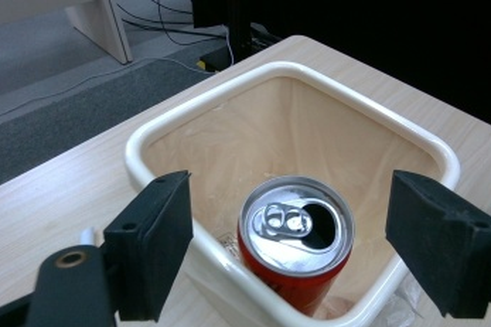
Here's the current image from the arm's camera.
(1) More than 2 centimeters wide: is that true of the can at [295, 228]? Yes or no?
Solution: Yes.
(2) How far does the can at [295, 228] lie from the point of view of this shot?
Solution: Roughly 14.4 centimeters from the viewpoint.
